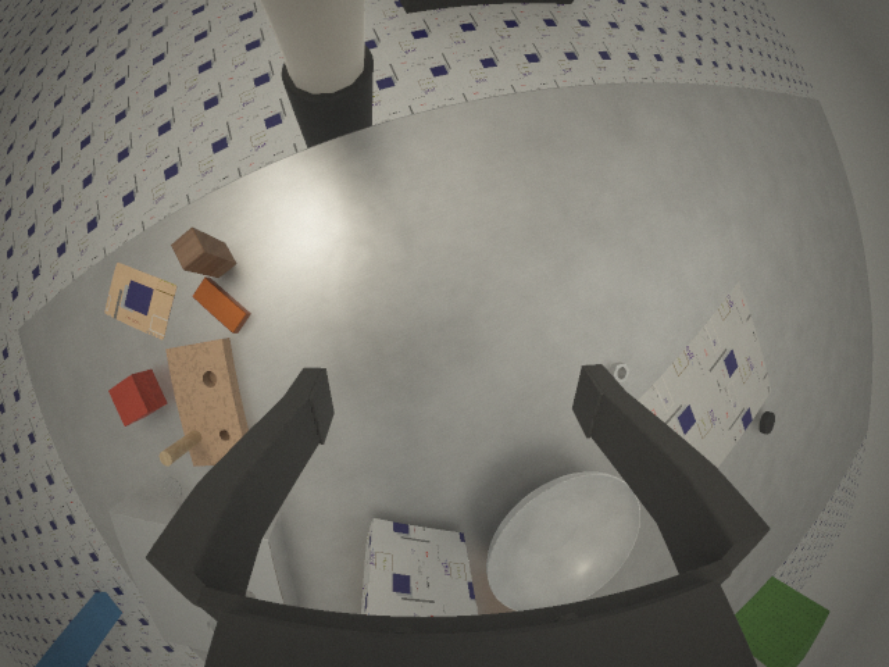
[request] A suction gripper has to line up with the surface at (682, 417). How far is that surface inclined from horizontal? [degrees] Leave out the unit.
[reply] 0
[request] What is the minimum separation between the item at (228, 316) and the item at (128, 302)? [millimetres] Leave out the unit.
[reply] 27
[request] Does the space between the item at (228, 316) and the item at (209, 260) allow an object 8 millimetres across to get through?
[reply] no
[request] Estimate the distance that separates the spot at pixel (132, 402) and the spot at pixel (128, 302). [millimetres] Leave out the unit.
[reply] 100
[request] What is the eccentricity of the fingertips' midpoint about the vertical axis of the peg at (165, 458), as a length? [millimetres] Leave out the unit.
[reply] 217
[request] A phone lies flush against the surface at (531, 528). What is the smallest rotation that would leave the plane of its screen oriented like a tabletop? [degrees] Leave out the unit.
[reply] 0
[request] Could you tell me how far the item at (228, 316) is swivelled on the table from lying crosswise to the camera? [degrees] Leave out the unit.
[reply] 38
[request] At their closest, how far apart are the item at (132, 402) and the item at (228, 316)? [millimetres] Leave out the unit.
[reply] 88
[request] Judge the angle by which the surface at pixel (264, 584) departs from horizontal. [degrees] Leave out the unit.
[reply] 0
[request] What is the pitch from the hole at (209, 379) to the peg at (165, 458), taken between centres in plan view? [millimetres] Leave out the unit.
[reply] 57
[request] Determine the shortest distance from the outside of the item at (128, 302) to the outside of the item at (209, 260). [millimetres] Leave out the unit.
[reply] 42
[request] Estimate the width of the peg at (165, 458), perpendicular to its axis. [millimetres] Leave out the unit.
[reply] 12
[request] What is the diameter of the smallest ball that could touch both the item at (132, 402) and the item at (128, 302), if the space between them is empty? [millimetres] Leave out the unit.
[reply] 31
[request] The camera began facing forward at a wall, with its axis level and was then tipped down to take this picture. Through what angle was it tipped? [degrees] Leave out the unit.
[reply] 79
